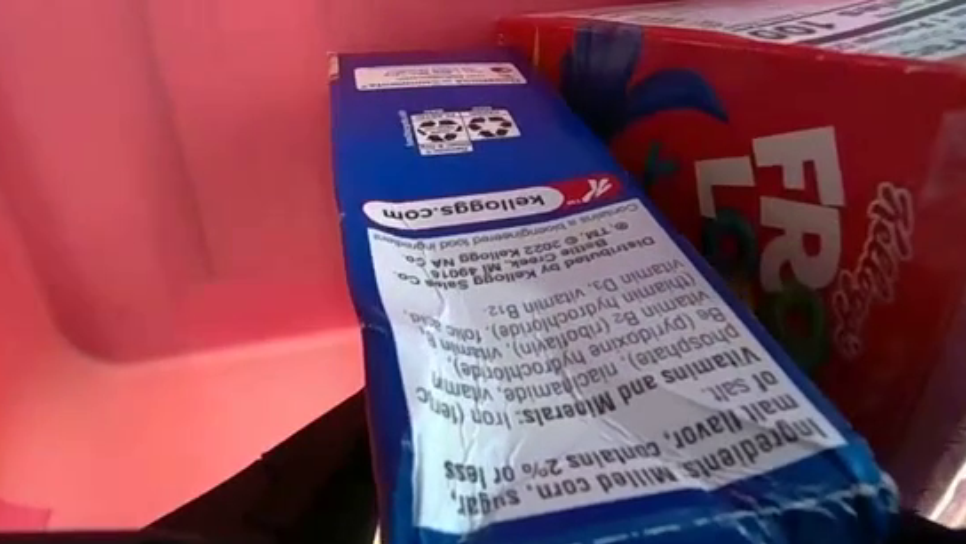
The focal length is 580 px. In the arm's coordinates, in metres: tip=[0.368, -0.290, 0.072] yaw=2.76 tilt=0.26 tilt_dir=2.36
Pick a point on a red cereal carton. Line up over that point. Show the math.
Red cereal carton: pixel (812, 123)
Going straight down, the gripper lands at: (433, 270)
Offset right in the picture ≈ 0.032 m
Offset up in the picture ≈ 0.055 m
Picture right, in the arm's axes = (cos(yaw), sin(yaw)) = (cos(2.76), sin(2.76)) = (-0.928, 0.372)
Picture up, in the arm's axes = (-sin(yaw), cos(yaw)) = (-0.372, -0.928)
Move = offset right × picture right + offset up × picture up = 0.032 × (-0.928, 0.372) + 0.055 × (-0.372, -0.928) = (-0.050, -0.039) m
Goal = tip + move = (0.368, -0.290) + (-0.050, -0.039) = (0.318, -0.329) m
Distance to move = √((-0.050)² + (-0.039)²) = 0.063 m
Already lined up (within 0.02 m)? 0.063 ≥ 0.02, so no
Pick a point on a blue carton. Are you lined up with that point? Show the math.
Blue carton: pixel (640, 491)
Going straight down, the gripper lands at: (433, 270)
Offset right in the picture ≈ -0.005 m (measured parallel to the ground, though from here the point appears right of the landing spot)
Offset up in the picture ≈ 0.027 m (measured parallel to the ground, though from here the point appears below the landing spot)
Picture right, in the arm's axes = (cos(yaw), sin(yaw)) = (cos(2.76), sin(2.76)) = (-0.928, 0.372)
Picture up, in the arm's axes = (-sin(yaw), cos(yaw)) = (-0.372, -0.928)
Move = offset right × picture right + offset up × picture up = -0.005 × (-0.928, 0.372) + 0.027 × (-0.372, -0.928) = (-0.005, -0.027) m
Goal = tip + move = (0.368, -0.290) + (-0.005, -0.027) = (0.363, -0.317) m
Distance to move = √((-0.005)² + (-0.027)²) = 0.027 m
Lined up (within 0.02 m)? 0.027 ≥ 0.02, so no
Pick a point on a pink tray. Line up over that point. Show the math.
Pink tray: pixel (126, 331)
Going straight down, the gripper lands at: (433, 270)
Offset right in the picture ≈ -0.088 m
Offset up in the picture ≈ -0.011 m
Picture right, in the arm's axes = (cos(yaw), sin(yaw)) = (cos(2.76), sin(2.76)) = (-0.928, 0.372)
Picture up, in the arm's axes = (-sin(yaw), cos(yaw)) = (-0.372, -0.928)
Move = offset right × picture right + offset up × picture up = -0.088 × (-0.928, 0.372) + (-0.011) × (-0.372, -0.928) = (0.086, -0.023) m
Goal = tip + move = (0.368, -0.290) + (0.086, -0.023) = (0.454, -0.313) m
Distance to move = √(0.086² + (-0.023)²) = 0.089 m
Already lined up (within 0.02 m)? 0.089 ≥ 0.02, so no
